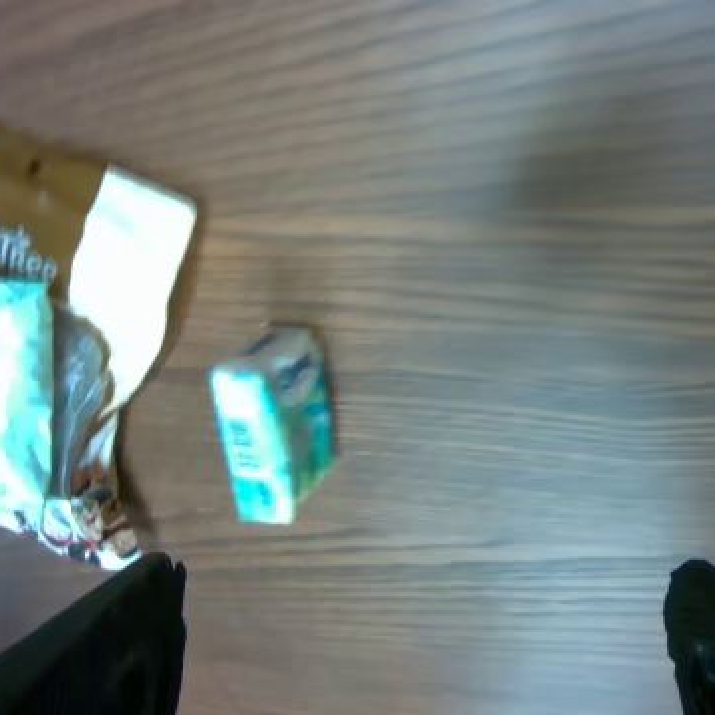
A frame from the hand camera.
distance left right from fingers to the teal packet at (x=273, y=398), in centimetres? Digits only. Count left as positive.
+7.0
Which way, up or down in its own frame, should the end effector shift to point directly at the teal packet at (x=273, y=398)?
down
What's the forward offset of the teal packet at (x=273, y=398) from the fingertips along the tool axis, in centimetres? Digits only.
15.6
